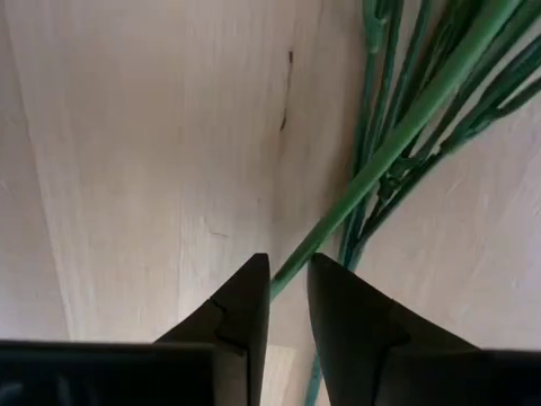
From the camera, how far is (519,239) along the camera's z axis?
11.0 centimetres

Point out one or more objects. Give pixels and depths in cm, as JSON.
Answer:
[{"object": "thin green flower stem", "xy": [391, 147], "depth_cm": 9.1}]

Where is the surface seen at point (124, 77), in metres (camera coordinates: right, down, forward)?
(-0.038, -0.032, 0.091)

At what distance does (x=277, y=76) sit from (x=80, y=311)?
112mm

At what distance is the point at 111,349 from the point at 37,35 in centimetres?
8.8

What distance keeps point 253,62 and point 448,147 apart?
0.174 ft

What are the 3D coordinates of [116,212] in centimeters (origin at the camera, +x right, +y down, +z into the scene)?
(-4.8, 0.3, 11.1)

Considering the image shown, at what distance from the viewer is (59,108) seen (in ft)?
0.313

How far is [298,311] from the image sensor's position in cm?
12.7

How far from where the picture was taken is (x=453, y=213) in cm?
10.7

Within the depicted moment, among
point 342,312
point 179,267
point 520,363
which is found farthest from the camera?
point 179,267

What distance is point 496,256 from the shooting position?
0.113 meters

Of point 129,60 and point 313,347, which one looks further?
point 313,347

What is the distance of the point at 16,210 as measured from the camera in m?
0.112

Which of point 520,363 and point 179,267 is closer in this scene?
point 520,363

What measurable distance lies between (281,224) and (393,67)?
5.1 cm

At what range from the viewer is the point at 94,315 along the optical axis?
133 millimetres

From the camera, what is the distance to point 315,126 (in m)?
0.096
